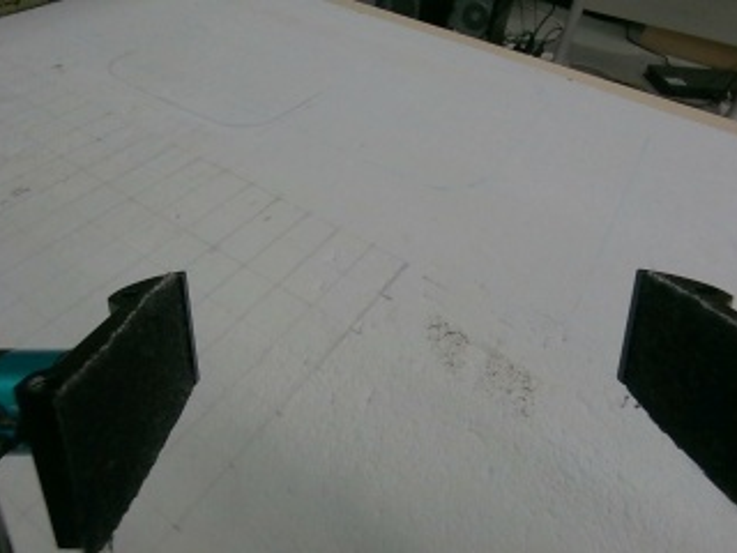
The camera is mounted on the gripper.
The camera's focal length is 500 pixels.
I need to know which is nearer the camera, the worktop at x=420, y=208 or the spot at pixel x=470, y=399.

That would be the spot at pixel x=470, y=399.

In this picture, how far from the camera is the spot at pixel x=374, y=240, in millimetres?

It's roughly 246 millimetres from the lens.

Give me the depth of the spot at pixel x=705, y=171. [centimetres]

Looks like 32.0 centimetres.

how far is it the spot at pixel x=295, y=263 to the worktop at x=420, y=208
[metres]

roughly 0.078 metres

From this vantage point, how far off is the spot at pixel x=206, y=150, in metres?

Approximately 0.286 metres.

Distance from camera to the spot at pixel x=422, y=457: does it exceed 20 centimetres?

No.

